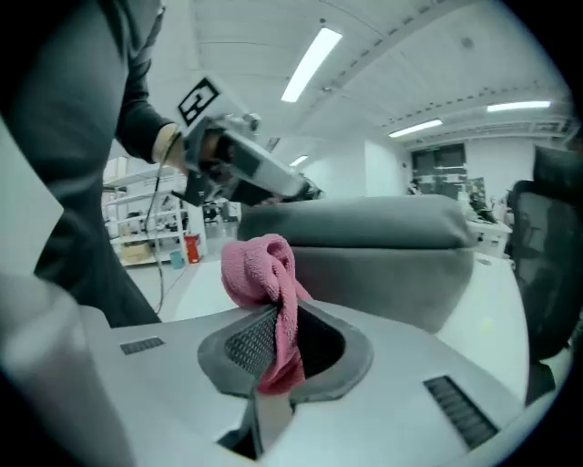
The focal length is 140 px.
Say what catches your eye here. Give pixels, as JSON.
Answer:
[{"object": "cloth", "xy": [260, 265]}]

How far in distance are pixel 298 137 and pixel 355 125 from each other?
1540 millimetres

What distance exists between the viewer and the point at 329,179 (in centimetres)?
413.5

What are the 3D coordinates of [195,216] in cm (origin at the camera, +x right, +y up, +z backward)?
(-197.8, 32.3, -261.5)

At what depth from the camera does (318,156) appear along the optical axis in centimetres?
444.3

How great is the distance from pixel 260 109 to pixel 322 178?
2843 millimetres

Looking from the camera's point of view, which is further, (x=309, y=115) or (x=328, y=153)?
(x=328, y=153)

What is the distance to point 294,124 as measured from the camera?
2.948 meters

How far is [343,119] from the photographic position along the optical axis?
2.645 meters

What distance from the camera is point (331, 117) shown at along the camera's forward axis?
8.432 ft

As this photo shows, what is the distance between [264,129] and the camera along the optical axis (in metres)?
2.880

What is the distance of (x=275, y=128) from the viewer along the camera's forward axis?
2942 millimetres

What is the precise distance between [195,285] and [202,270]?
46.9cm

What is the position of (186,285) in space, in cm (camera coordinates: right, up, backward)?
(-145.6, -77.5, -163.7)

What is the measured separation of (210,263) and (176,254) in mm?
659

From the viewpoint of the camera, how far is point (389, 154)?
10.232 ft

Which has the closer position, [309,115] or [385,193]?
[309,115]
